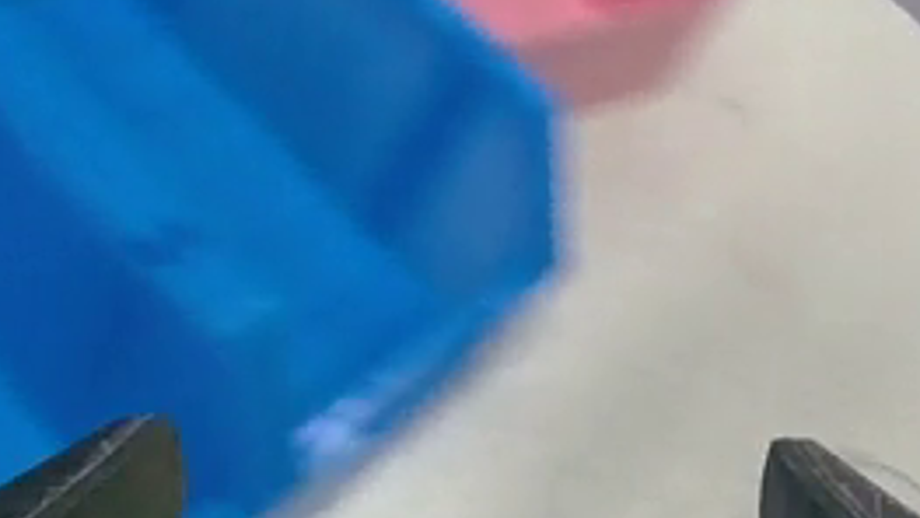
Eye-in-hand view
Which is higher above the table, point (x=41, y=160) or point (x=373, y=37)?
Point (x=41, y=160)
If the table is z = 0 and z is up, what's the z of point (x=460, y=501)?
About 0 mm
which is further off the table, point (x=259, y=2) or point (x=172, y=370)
Point (x=172, y=370)
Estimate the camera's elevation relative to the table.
About 414 mm
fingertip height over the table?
About 292 mm
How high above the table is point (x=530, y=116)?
About 108 mm
